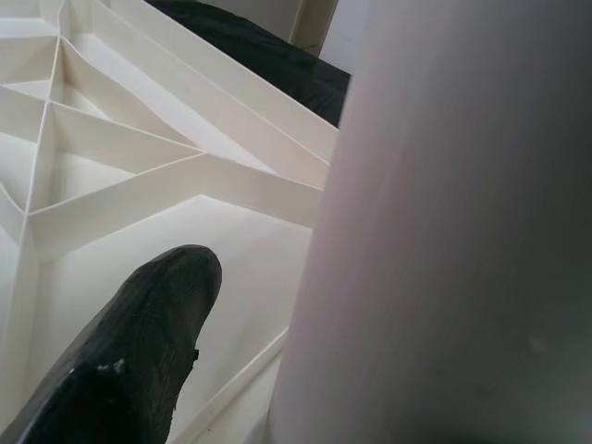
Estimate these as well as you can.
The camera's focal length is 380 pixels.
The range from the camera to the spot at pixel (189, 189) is 18.6 centimeters.
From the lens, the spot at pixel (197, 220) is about 18.0 centimeters away.
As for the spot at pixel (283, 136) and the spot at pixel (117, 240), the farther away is the spot at pixel (283, 136).
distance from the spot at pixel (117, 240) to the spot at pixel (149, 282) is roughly 9.9 centimeters
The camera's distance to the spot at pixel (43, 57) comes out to 21.9 centimeters.
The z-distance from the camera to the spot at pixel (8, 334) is 10.8 centimeters.
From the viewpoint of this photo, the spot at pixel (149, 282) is 7.3 centimeters away.
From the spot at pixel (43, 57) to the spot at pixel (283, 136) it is 14.9 centimeters.
